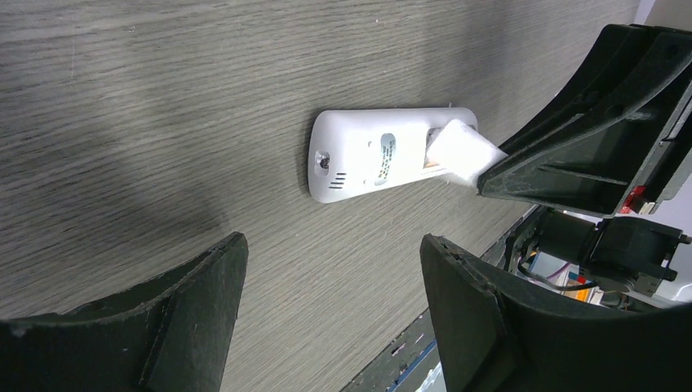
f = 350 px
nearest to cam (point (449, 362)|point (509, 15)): Point (449, 362).
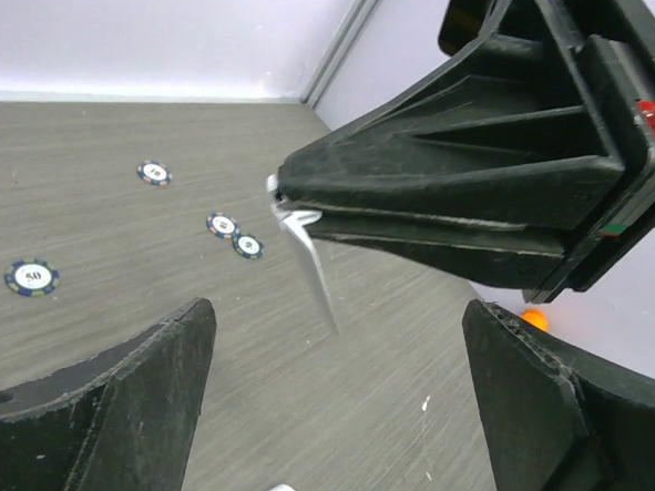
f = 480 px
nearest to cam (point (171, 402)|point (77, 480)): Point (77, 480).
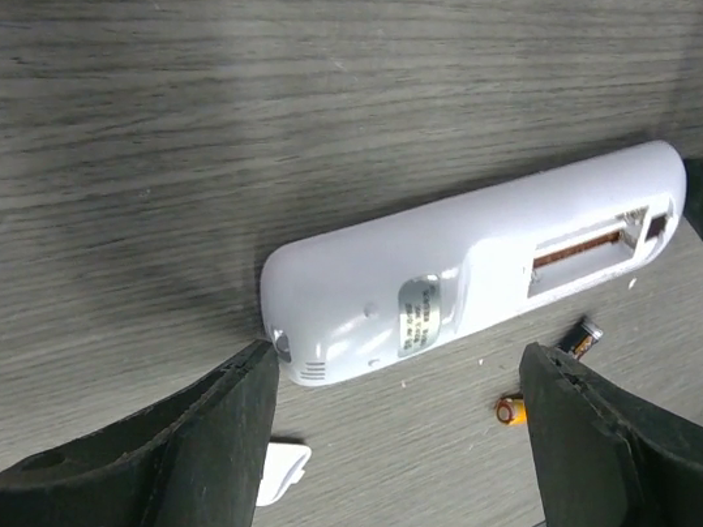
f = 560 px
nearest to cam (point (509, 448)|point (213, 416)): Point (213, 416).
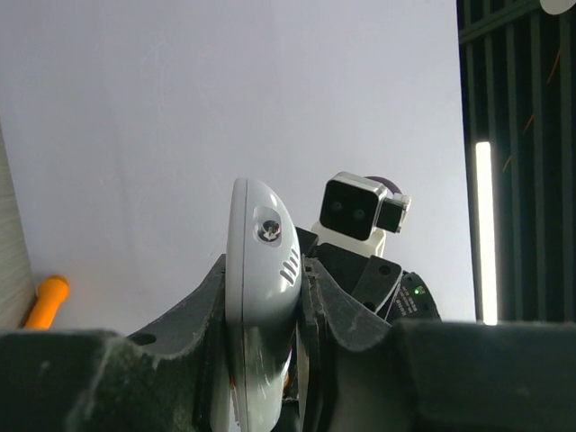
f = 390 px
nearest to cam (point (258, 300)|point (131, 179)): Point (258, 300).
